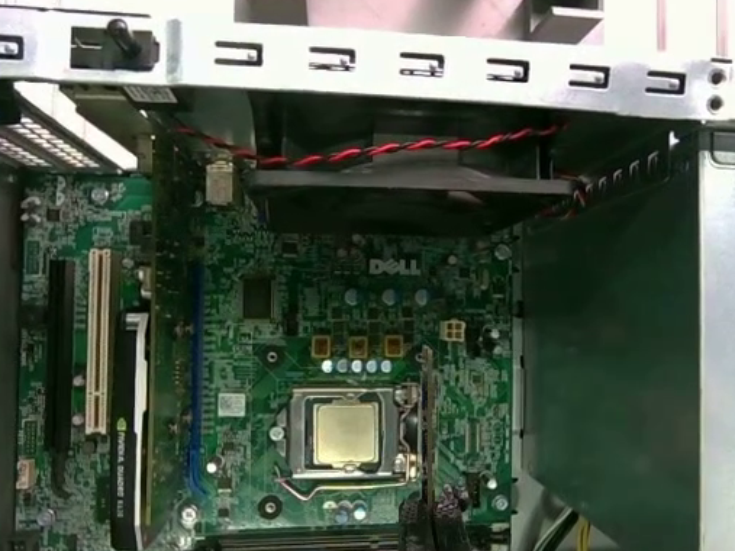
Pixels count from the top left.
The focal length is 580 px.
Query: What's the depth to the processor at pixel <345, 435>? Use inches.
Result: 11.2
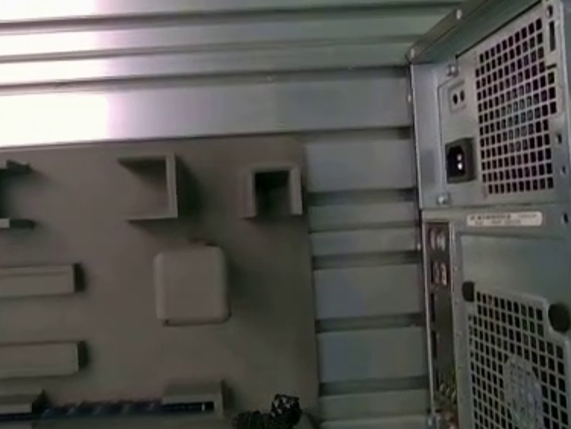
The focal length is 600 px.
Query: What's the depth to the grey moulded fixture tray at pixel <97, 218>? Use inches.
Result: 14.2
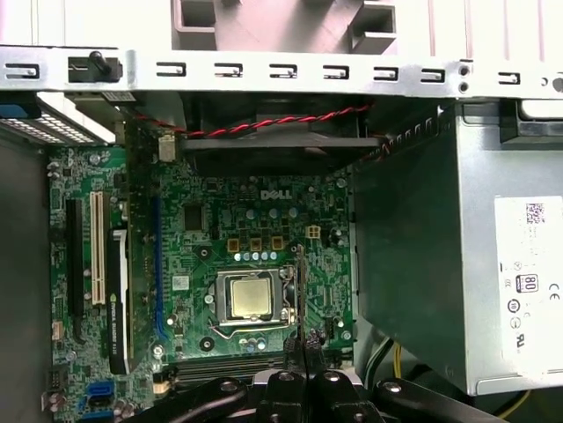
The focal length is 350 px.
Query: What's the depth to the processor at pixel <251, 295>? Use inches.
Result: 11.3
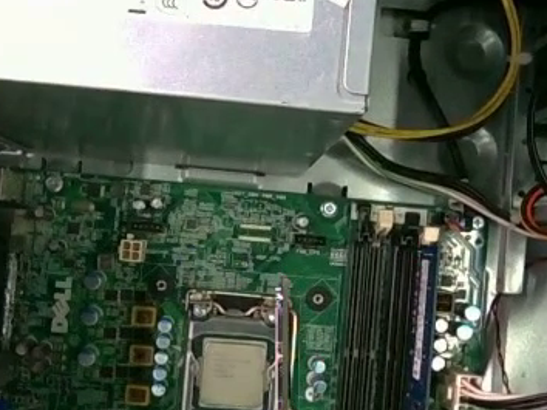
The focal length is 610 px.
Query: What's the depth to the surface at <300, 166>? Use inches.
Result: 10.4
